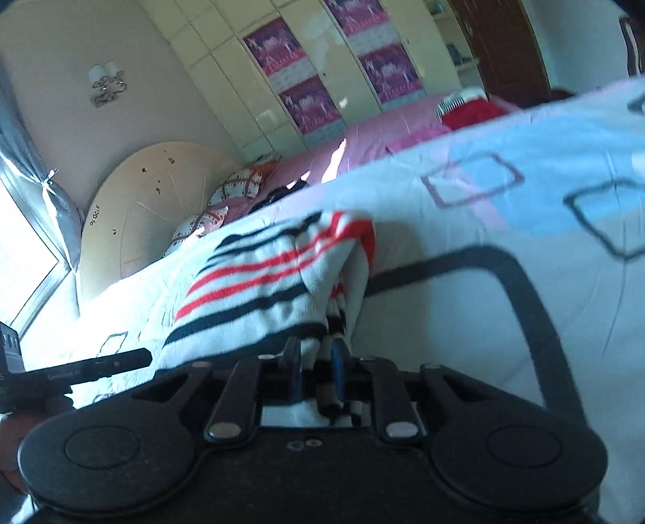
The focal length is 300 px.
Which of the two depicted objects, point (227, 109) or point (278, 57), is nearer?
point (278, 57)

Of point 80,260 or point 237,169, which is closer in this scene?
point 80,260

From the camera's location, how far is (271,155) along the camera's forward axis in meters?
2.551

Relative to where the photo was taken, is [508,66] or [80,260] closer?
[80,260]

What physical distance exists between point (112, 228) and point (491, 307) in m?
1.638

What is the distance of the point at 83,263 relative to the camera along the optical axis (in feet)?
3.619

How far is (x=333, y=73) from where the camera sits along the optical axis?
6.856 ft

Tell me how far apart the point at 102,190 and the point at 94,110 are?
0.632 m

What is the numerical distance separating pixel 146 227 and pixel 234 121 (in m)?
1.509

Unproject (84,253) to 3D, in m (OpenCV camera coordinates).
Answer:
(-1.102, -0.103, 1.117)

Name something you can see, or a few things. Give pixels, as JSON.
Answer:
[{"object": "striped garment", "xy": [274, 282]}]

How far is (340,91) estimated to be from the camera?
2.197m

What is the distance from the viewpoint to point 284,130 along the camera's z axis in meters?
2.485

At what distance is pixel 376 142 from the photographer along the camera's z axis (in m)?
1.326

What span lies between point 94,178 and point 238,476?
184.0cm

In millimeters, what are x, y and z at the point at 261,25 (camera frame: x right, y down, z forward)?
(-452, -2073, 1825)

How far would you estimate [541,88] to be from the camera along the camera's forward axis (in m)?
2.031

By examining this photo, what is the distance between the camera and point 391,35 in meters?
1.792
